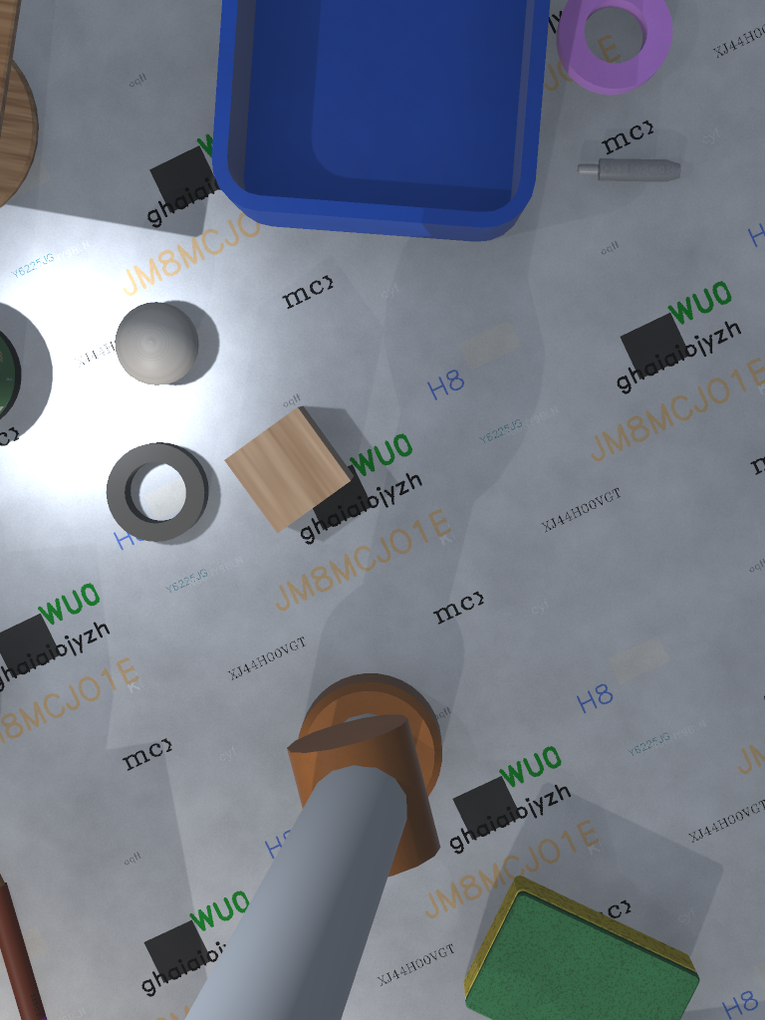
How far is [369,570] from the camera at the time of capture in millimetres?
914

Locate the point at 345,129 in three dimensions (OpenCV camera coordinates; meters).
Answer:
(-0.019, -0.197, 0.895)

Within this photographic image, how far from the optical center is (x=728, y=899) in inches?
36.37

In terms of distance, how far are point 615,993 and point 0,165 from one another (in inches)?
21.07

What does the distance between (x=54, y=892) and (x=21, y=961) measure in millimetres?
40

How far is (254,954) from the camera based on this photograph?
0.530 m

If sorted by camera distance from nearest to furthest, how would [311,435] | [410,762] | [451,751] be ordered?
1. [410,762]
2. [311,435]
3. [451,751]

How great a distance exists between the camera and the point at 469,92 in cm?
89.2

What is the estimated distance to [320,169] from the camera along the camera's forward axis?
896 mm

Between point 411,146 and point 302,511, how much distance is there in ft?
0.654

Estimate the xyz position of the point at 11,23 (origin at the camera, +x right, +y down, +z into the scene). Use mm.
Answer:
(-149, -195, 691)

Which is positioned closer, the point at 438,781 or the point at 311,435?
the point at 311,435

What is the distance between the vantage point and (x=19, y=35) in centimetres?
89.7

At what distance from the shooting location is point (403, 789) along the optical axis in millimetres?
777

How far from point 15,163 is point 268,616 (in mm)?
271

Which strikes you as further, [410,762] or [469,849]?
[469,849]

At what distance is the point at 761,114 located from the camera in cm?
89.3
